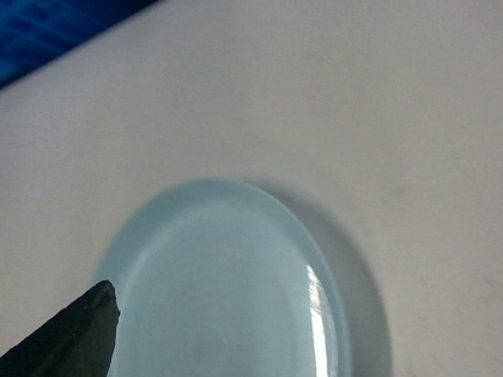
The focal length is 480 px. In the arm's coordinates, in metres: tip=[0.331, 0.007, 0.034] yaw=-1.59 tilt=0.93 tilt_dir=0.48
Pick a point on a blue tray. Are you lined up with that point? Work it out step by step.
Blue tray: pixel (223, 342)
Going straight down, the gripper lands at: (450, 311)
Offset right in the picture ≈ -0.117 m
Offset up in the picture ≈ -0.017 m
Picture right, in the arm's axes = (cos(yaw), sin(yaw)) = (cos(-1.59), sin(-1.59)) = (-0.019, -1.000)
Picture up, in the arm's axes = (-sin(yaw), cos(yaw)) = (1.000, -0.019)
Move = offset right × picture right + offset up × picture up = -0.117 × (-0.019, -1.000) + (-0.017) × (1.000, -0.019) = (-0.015, 0.117) m
Goal = tip + move = (0.331, 0.007) + (-0.015, 0.117) = (0.316, 0.124) m
Length of the move = √((-0.015)² + 0.117²) = 0.118 m
Lined up (within 0.02 m)? 0.118 ≥ 0.02, so no
